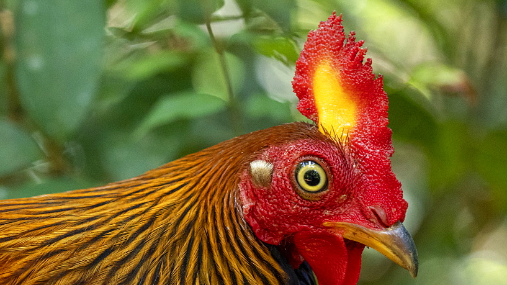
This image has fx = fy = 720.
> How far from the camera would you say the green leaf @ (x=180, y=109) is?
about 0.276 m
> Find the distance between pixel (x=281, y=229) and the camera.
about 0.235 m
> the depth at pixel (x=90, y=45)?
about 0.298 m
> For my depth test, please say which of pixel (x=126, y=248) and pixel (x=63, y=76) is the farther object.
pixel (x=63, y=76)
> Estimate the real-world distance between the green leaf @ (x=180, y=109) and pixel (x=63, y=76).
about 0.056 m
